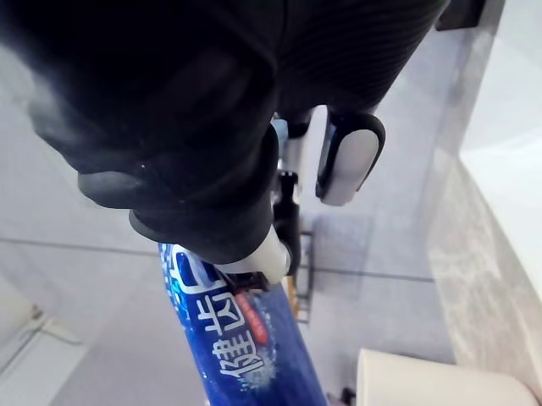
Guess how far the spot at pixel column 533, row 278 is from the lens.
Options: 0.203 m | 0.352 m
0.203 m
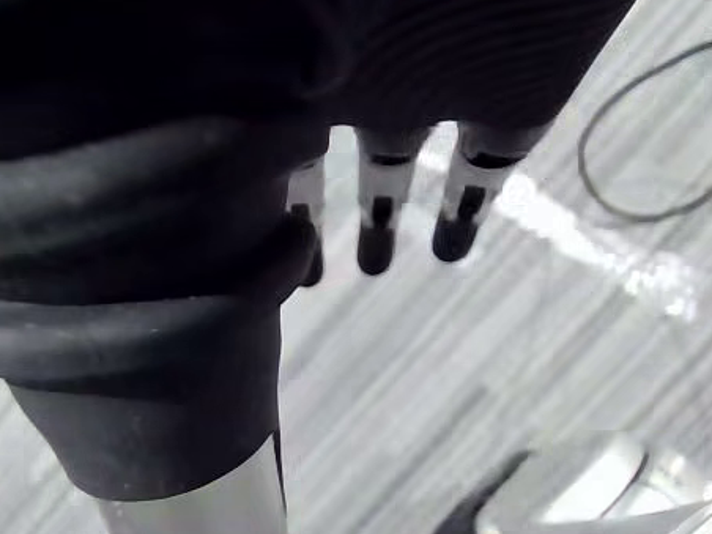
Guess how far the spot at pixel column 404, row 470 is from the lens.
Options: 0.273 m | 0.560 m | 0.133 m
0.560 m
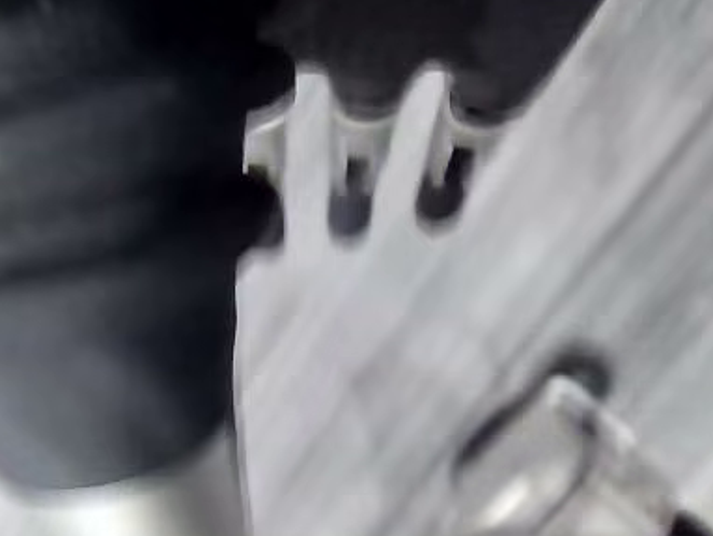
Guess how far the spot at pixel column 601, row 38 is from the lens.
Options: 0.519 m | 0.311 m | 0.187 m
0.519 m
